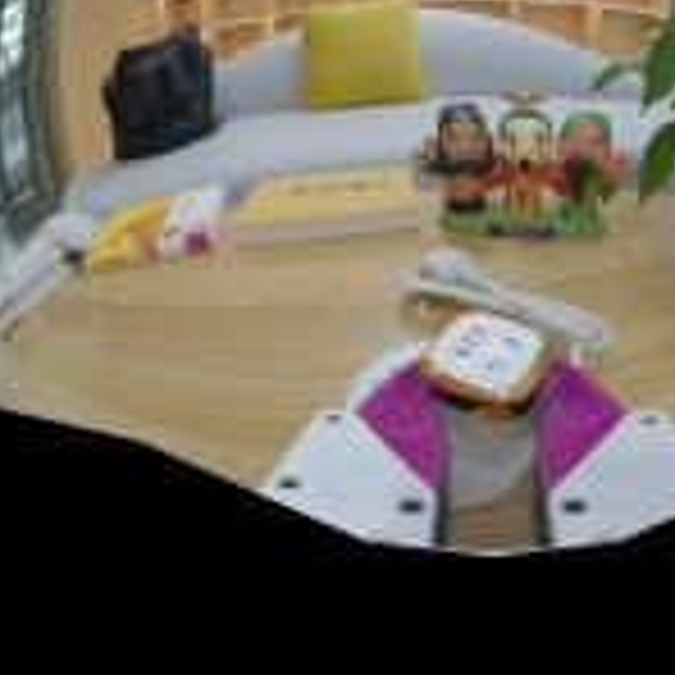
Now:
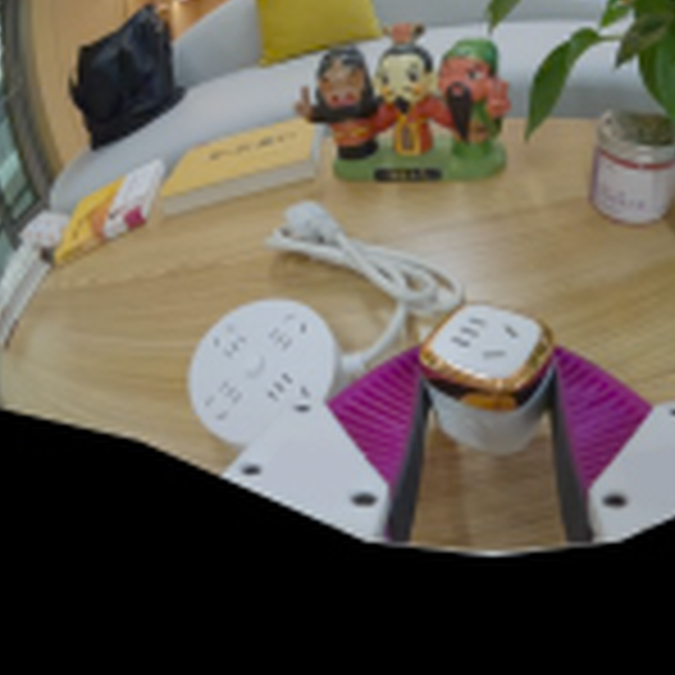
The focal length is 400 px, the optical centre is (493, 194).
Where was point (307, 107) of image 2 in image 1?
[428, 156]
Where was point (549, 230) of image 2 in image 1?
[662, 284]
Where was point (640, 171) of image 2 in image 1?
out of view
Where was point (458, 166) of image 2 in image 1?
[569, 227]
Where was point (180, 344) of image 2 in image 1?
[290, 385]
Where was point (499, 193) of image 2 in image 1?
[610, 253]
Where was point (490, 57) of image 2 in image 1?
[606, 130]
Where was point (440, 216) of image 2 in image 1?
[563, 270]
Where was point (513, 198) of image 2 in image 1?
[623, 257]
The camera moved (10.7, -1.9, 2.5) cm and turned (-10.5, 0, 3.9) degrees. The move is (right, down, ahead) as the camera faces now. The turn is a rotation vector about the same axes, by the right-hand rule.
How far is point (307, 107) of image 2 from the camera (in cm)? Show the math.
Same point in image 1: (428, 156)
Lens distortion: too large to triangulate
Estimated depth: about 34.2 cm
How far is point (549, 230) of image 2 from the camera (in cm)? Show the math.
Same point in image 1: (662, 284)
Lens distortion: too large to triangulate
Estimated depth: about 30.1 cm
